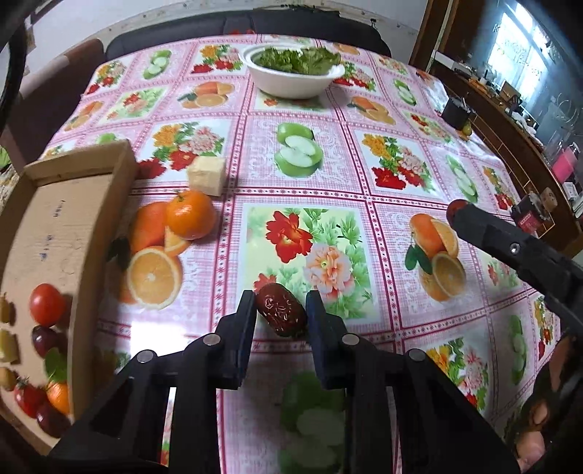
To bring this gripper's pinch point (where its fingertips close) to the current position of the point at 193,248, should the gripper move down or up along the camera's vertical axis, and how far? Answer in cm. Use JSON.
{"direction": "up", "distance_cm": 2.8}

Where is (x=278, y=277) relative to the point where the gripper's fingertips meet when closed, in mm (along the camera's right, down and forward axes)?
(-1, -9, 21)

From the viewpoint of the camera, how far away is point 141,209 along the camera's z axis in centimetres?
16.7

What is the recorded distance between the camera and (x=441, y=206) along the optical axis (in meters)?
0.20

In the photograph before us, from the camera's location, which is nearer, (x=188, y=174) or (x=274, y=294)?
(x=274, y=294)

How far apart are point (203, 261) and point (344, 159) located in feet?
0.56

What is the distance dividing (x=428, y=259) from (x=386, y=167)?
0.367ft

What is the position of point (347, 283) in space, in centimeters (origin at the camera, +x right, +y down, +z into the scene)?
(4.8, 3.1, 15.3)

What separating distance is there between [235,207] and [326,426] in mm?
175

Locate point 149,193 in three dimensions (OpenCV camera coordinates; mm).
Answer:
(-118, -42, 177)

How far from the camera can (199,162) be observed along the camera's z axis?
16.0 cm

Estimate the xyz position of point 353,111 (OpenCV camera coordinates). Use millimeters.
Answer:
(106, -183, 273)

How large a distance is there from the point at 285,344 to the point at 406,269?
113 mm

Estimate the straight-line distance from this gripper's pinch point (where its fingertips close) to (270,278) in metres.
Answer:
0.02

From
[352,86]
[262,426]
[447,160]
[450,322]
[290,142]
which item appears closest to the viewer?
[262,426]

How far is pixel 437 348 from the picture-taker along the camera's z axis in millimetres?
129

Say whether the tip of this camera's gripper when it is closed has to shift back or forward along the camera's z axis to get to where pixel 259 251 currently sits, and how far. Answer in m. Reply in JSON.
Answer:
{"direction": "forward", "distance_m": 0.029}

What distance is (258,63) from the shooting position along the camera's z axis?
0.782ft

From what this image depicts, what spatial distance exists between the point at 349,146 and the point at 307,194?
0.309ft

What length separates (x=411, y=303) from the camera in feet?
0.48

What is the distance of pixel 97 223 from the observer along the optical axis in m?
0.12

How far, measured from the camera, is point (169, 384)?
6.2 cm

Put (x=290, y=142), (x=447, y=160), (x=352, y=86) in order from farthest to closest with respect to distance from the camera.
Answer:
1. (x=352, y=86)
2. (x=447, y=160)
3. (x=290, y=142)

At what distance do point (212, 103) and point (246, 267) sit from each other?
0.23 m

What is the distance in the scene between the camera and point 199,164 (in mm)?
159

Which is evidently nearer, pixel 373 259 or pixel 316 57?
pixel 373 259

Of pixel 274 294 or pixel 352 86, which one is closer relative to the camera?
pixel 274 294
